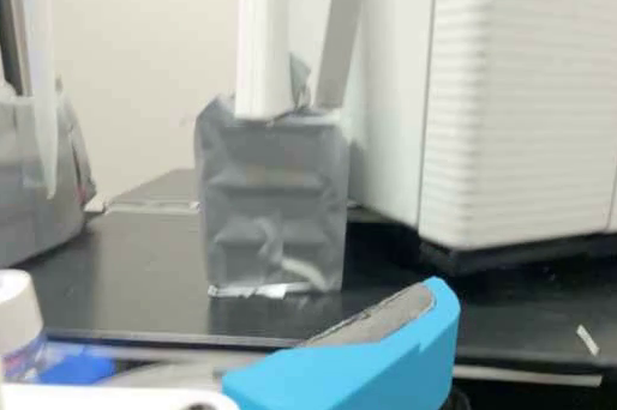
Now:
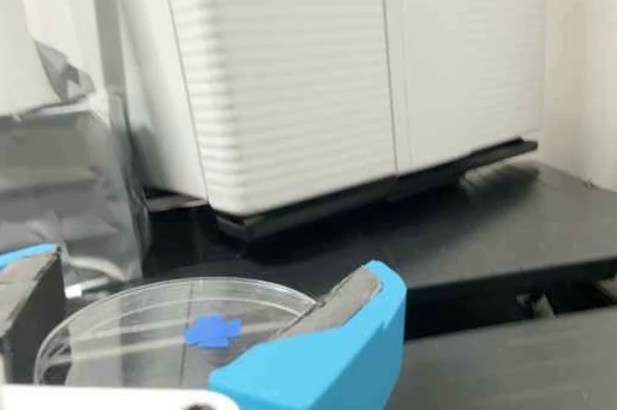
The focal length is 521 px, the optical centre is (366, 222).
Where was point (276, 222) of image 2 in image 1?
[484, 260]
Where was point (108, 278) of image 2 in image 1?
[310, 285]
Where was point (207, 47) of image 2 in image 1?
[466, 80]
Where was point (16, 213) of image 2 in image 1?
[247, 209]
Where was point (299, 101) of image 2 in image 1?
[535, 143]
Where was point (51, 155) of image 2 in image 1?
[290, 160]
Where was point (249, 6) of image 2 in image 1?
[514, 44]
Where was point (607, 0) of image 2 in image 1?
out of view
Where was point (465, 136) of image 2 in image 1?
out of view
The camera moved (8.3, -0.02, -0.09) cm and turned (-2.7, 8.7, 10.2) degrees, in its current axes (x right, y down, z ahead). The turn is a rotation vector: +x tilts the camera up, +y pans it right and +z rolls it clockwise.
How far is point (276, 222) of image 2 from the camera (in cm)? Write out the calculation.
In image 1: (484, 260)
Lens distortion: small
Without the rotation = (484, 260) rotated by (2.7, -8.7, -10.2) degrees = (406, 221)
Disparity in x = 406 - 276 = 130 px
Pixels from centre = 406 - 366 = 40 px
Depth = (focal length × move right - pixels from centre × move ahead) / disparity = (521 × 8.3 - 40 × (-0.09)) / 130 = (4324.3 - (-3.6)) / 130 = 4327.9 / 130 = 33.3 cm
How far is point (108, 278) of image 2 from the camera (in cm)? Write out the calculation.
In image 1: (310, 285)
Lens distortion: small
Without the rotation = (310, 285) rotated by (2.7, -8.7, -10.2) degrees = (239, 278)
Disparity in x = 239 - 108 = 131 px
Pixels from centre = 239 - 366 = -127 px
Depth = (focal length × move right - pixels from centre × move ahead) / disparity = (521 × 8.3 - (-127) × (-0.09)) / 131 = (4324.3 - 11.43) / 131 = 4312.87 / 131 = 32.9 cm
